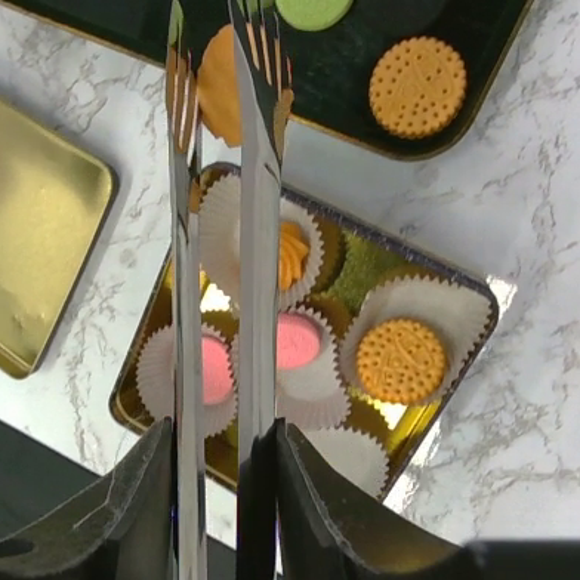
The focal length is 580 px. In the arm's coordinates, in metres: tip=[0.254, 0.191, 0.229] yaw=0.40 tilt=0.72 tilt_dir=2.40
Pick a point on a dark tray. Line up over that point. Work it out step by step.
Dark tray: pixel (333, 59)
Spot straight below the gripper: (343, 323)
Gap right in the picture ≈ -0.014 m
Gap up in the picture ≈ 0.142 m
Picture right, in the arm's axes = (cos(yaw), sin(yaw)) = (cos(0.40), sin(0.40)) = (0.921, 0.389)
Picture up, in the arm's axes = (-sin(yaw), cos(yaw)) = (-0.389, 0.921)
Move = gap right × picture right + gap up × picture up = -0.014 × (0.921, 0.389) + 0.142 × (-0.389, 0.921) = (-0.068, 0.125) m
Target = tip + move = (0.254, 0.191) + (-0.068, 0.125) = (0.186, 0.316) m
Length of the move = √((-0.068)² + 0.125²) = 0.142 m
Lined up to begin with (within 0.02 m)? 0.142 ≥ 0.02, so no
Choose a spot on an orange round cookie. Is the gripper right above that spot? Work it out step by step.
Orange round cookie: pixel (400, 355)
Spot straight below the gripper: (343, 323)
Gap right in the picture ≈ 0.031 m
Gap up in the picture ≈ -0.016 m
Picture right, in the arm's axes = (cos(yaw), sin(yaw)) = (cos(0.40), sin(0.40)) = (0.921, 0.389)
Picture up, in the arm's axes = (-sin(yaw), cos(yaw)) = (-0.389, 0.921)
Move = gap right × picture right + gap up × picture up = 0.031 × (0.921, 0.389) + (-0.016) × (-0.389, 0.921) = (0.035, -0.003) m
Target = tip + move = (0.254, 0.191) + (0.035, -0.003) = (0.289, 0.188) m
Length of the move = √(0.035² + (-0.003)²) = 0.035 m
Lined up (within 0.02 m)? 0.035 ≥ 0.02, so no
